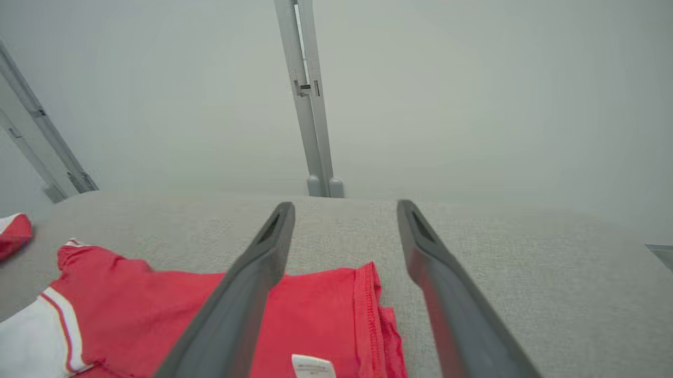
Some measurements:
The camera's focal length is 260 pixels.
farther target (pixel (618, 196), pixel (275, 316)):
Pixel (618, 196).
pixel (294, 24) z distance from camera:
21.6 in.
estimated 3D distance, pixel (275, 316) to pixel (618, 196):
32.4 in.
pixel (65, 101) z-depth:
31.8 in.
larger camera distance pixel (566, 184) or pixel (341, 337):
Pixel (566, 184).
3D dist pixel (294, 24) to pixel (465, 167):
20.3 in.
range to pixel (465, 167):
25.4 in.
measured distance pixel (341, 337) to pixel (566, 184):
26.9 in.
